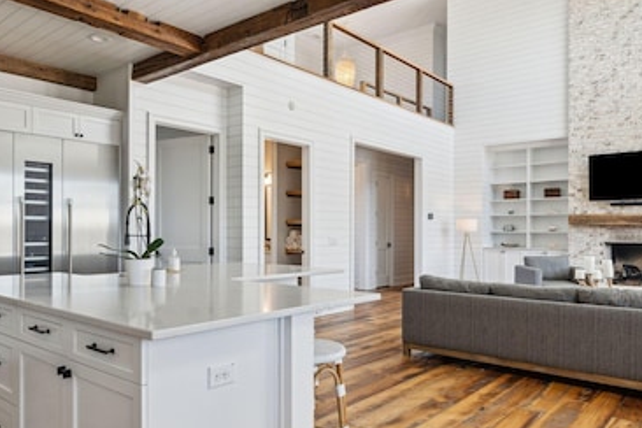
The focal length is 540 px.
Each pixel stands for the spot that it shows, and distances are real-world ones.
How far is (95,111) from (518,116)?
7.30m

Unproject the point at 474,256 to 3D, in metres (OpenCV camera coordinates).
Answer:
(2.87, 0.81, 10.09)

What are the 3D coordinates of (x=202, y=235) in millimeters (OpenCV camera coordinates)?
(-1351, 255, 6110)

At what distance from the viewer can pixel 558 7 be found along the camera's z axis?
929cm

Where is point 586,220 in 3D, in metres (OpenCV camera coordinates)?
(4.28, 0.11, 8.71)

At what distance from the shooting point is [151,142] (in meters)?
5.52

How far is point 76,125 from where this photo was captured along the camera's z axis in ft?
16.4

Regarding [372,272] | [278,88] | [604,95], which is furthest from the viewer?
[372,272]

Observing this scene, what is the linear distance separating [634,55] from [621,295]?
240 inches

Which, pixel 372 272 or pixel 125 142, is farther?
pixel 372 272

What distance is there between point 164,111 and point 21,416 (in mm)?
3921

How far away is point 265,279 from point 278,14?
2008 mm

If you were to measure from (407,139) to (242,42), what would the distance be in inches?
198

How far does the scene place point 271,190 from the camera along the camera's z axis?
8.34m

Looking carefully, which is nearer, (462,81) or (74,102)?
(74,102)

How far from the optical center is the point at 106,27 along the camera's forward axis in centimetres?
399

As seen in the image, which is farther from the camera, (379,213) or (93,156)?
(379,213)

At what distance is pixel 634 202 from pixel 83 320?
342 inches

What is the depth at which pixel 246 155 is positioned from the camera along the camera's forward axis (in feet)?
20.1

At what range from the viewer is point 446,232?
1010 centimetres

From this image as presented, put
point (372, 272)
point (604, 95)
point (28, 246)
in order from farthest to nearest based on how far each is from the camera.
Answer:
point (372, 272)
point (604, 95)
point (28, 246)

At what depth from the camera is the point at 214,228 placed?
610 centimetres

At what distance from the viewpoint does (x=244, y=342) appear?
1.94m
